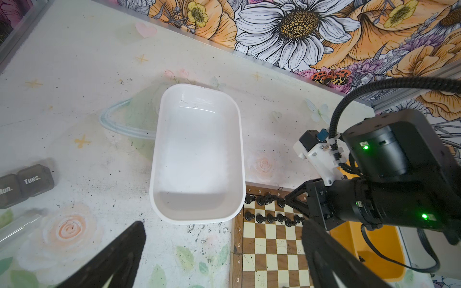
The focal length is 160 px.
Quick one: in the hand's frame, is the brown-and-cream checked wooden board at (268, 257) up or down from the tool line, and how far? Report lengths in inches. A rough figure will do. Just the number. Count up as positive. -10
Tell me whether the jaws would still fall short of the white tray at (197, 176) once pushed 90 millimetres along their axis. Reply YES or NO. YES
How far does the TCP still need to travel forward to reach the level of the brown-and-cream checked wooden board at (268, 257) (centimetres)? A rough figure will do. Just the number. 13
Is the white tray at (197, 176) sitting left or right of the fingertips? left
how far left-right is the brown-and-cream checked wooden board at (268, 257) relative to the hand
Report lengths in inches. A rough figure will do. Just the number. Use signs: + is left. -3
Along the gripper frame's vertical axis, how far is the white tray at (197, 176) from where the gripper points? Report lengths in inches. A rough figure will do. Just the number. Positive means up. -5
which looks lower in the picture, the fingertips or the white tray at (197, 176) the fingertips
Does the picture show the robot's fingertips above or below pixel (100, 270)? above
